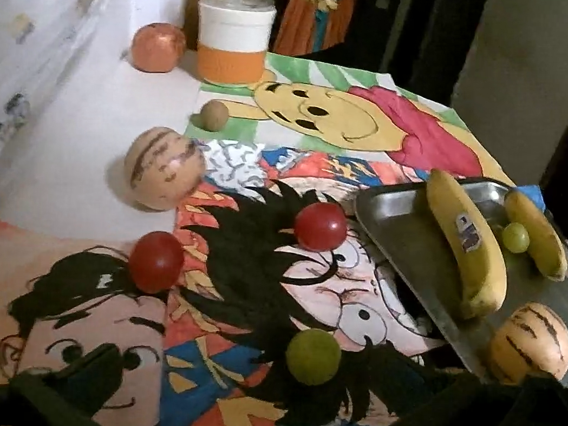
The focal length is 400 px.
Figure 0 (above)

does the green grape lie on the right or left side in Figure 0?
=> Right.
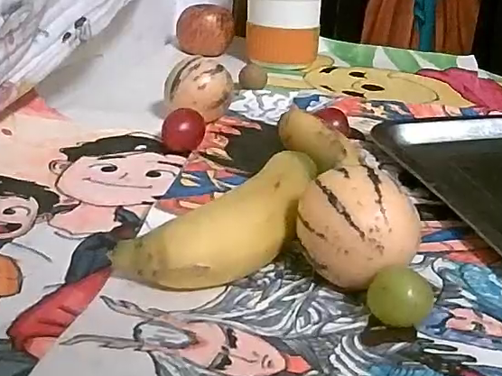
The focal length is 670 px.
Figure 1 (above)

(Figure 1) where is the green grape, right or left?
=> Right.
